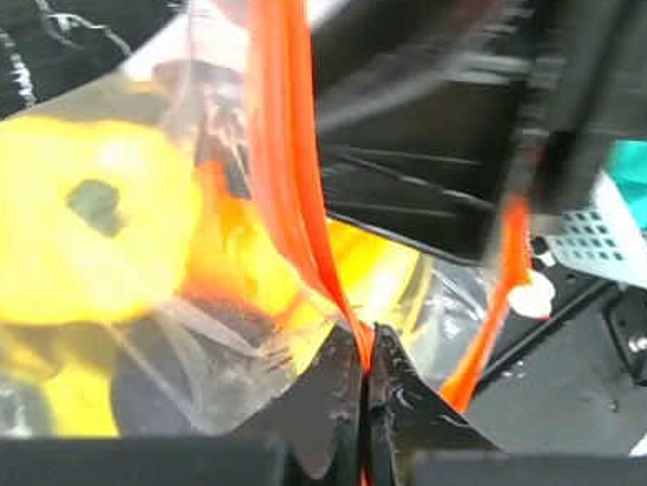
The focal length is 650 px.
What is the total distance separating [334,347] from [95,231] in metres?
0.167

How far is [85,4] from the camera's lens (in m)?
0.341

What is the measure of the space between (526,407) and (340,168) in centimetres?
32.5

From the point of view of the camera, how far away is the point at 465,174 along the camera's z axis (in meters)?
0.167

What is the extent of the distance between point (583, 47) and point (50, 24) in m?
0.285

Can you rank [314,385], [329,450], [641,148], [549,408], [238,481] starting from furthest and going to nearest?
1. [549,408]
2. [641,148]
3. [314,385]
4. [329,450]
5. [238,481]

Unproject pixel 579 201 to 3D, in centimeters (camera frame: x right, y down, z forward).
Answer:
(6.7, -1.1, 16.4)

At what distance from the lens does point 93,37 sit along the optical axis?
1.115ft

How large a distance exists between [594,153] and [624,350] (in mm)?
384

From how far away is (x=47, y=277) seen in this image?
0.863 ft

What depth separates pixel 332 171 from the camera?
6.89 inches

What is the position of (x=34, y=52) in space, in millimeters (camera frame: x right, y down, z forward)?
(-140, -93, 327)

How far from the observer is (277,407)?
0.094m

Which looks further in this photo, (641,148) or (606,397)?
(606,397)

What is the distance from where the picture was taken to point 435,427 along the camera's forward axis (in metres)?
0.087

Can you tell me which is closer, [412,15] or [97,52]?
[412,15]

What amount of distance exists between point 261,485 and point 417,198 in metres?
0.145

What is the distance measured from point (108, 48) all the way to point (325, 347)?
0.893 ft

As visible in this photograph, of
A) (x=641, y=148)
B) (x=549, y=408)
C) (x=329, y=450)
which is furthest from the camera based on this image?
(x=549, y=408)

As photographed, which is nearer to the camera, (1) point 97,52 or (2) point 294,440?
(2) point 294,440

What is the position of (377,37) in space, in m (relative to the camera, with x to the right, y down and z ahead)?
(0.016, -0.061, 0.192)

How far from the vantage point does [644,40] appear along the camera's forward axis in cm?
13.0

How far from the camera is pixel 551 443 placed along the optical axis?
442 millimetres
